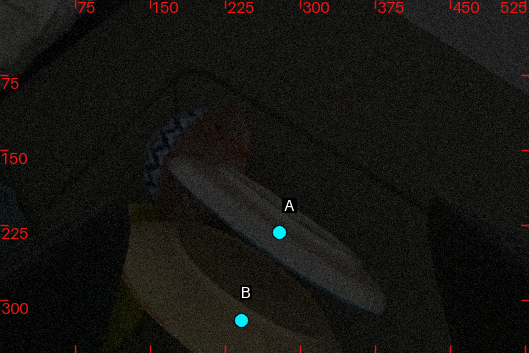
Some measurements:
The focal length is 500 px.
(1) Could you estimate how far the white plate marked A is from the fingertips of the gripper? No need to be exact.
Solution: 17 cm
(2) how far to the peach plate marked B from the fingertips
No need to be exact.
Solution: 18 cm
